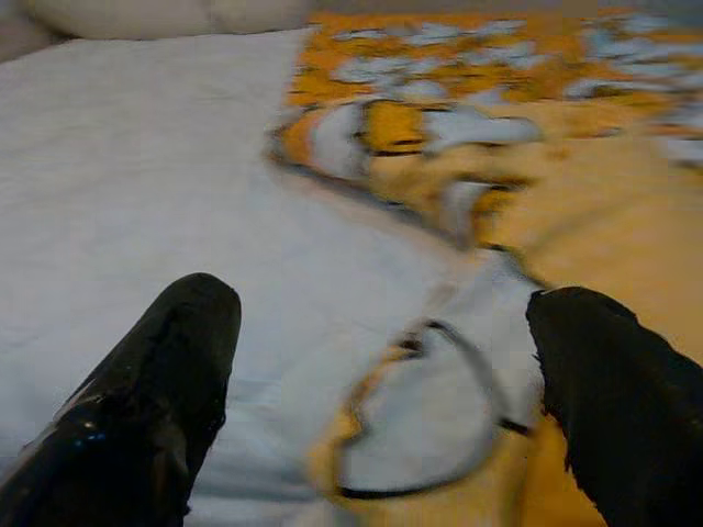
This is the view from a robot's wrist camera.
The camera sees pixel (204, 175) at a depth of 0.52 m.
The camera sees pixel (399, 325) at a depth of 0.32 m.
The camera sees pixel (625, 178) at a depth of 0.34 m.
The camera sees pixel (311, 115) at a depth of 0.48 m.
